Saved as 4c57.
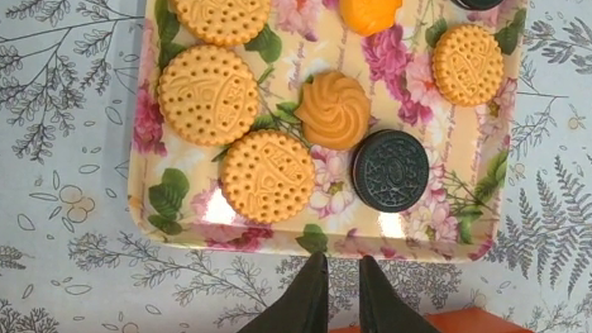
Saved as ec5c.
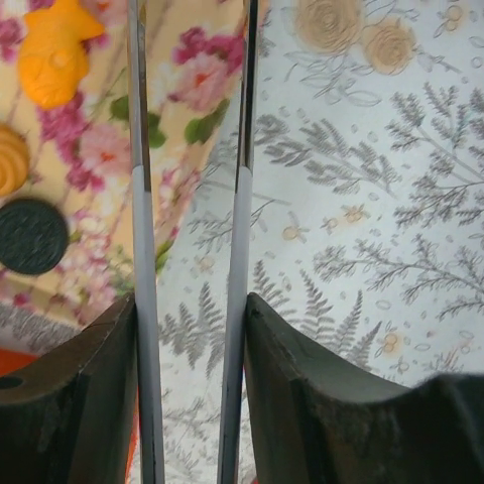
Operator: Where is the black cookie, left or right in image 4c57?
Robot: right
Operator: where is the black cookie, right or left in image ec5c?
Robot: left
